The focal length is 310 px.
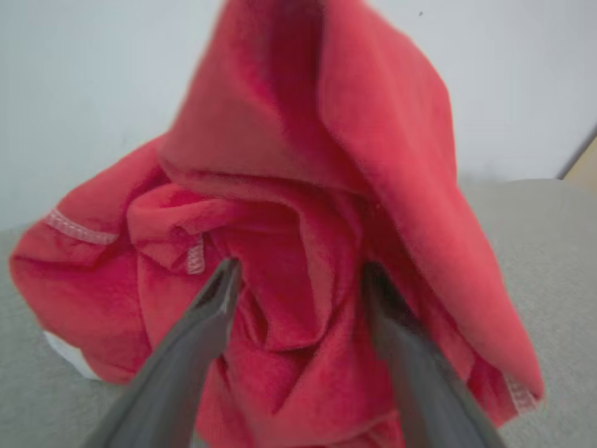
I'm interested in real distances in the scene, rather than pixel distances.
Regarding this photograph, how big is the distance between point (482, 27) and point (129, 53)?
0.473m

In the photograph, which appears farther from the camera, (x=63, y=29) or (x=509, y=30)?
(x=509, y=30)

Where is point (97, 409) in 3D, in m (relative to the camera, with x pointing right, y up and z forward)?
(-0.091, -0.083, 0.128)

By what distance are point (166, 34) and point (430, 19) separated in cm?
33.5

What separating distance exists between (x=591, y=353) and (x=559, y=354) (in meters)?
0.028

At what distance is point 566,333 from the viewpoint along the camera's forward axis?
0.641 feet

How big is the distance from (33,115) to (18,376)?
0.276 meters

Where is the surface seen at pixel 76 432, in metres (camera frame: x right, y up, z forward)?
(-0.096, -0.089, 0.120)

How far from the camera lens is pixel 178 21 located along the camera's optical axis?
31.3cm

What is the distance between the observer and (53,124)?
31.1cm

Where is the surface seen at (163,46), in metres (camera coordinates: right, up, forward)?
(-0.137, 0.180, 0.317)

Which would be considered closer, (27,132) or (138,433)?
(138,433)

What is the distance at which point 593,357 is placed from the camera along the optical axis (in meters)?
0.182

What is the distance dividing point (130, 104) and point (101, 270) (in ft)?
0.898

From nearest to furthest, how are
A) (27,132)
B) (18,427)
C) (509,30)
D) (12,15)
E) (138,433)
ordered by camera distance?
(138,433), (18,427), (12,15), (27,132), (509,30)

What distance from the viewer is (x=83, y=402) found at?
0.129 m

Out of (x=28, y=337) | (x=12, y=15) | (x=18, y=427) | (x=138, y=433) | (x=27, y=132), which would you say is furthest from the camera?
(x=27, y=132)

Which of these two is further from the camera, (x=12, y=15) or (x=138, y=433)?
(x=12, y=15)

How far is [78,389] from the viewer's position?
134 millimetres

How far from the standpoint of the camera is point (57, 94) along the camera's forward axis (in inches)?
11.80

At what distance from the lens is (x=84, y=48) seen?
0.290m

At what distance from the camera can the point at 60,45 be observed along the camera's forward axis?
0.282m
